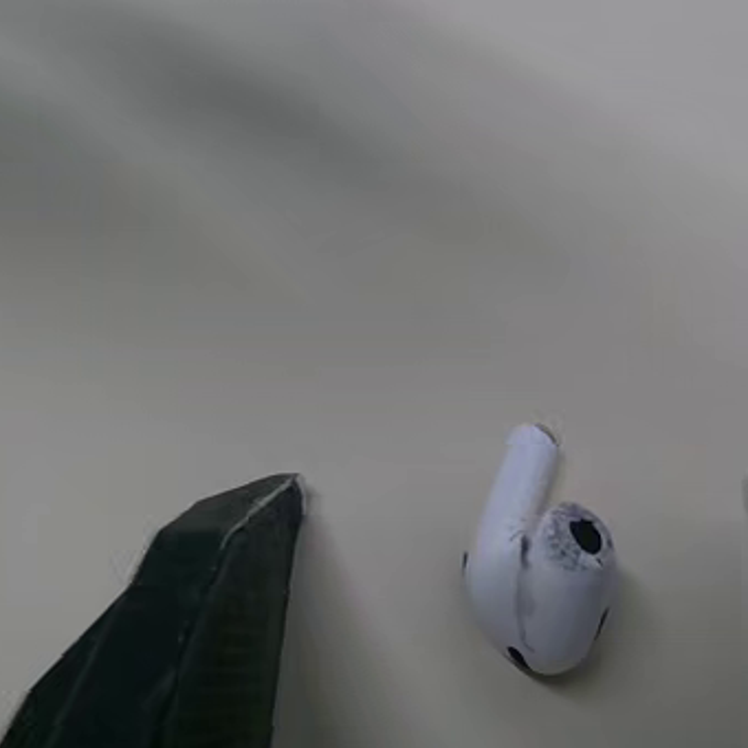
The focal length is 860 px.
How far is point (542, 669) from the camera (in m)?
0.091
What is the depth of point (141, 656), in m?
0.063
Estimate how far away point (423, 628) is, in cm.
9.7
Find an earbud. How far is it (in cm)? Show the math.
Location: (540, 579)
Endpoints: (479, 529), (614, 576)
Apparent span = sqrt((614 - 479)^2 + (576 - 529)^2) = 143 px
True span ≈ 1.6 cm
Depth = focal length * true span / apparent span = 860 * 1.6 / 143 = 9.6 cm
